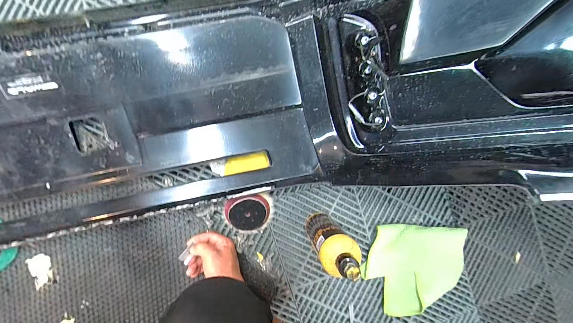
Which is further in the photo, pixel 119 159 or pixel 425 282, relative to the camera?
pixel 425 282

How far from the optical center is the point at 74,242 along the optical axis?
19.36 inches

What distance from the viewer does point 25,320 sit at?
0.490 metres

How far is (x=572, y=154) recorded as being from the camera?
1.320ft

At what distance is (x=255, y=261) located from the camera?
53.6cm

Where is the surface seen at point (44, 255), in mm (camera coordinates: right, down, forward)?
(-458, 179, 487)

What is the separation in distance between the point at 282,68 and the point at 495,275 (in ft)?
2.175

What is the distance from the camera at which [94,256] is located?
1.633 ft

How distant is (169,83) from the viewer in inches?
18.09

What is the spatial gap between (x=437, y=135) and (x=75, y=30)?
67.2 centimetres

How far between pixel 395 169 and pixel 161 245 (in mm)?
474

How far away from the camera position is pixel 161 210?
0.474 meters

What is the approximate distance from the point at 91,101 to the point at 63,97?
0.137 ft

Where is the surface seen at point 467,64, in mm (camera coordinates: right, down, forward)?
(296, -158, 422)

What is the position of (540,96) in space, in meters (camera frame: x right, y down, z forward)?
(0.405, -0.103, 0.411)

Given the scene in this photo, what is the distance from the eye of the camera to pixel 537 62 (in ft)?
1.296

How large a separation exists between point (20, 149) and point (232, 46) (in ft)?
1.387

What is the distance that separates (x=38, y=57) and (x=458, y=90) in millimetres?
698

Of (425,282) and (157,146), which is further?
(425,282)

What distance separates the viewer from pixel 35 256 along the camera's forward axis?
19.04 inches

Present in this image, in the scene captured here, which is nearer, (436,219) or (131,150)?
(131,150)
